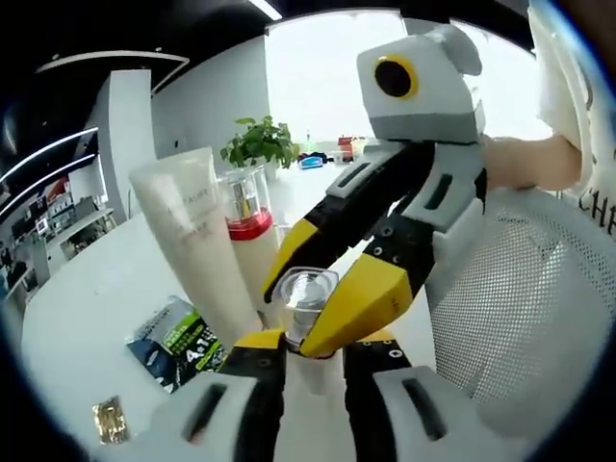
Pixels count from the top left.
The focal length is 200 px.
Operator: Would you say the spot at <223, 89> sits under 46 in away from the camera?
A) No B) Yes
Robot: A)
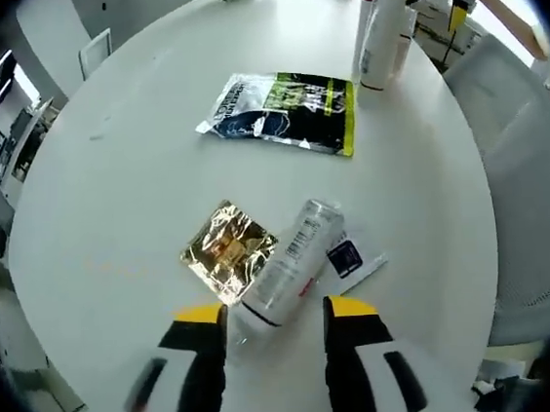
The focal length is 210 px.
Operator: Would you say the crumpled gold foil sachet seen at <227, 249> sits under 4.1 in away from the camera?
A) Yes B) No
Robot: B)
